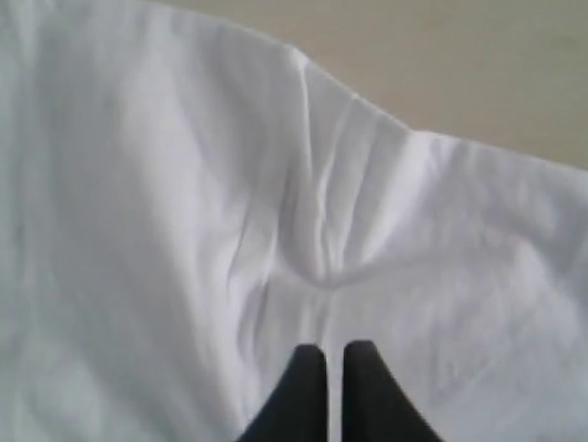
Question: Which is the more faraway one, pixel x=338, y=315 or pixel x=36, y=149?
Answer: Pixel x=36, y=149.

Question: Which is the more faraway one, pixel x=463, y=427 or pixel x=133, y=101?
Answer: Pixel x=133, y=101.

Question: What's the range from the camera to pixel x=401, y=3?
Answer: 20 cm.

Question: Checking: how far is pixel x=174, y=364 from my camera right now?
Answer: 21 cm.

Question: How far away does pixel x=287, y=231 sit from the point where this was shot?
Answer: 20 cm.

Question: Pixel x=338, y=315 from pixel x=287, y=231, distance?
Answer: 3 cm.

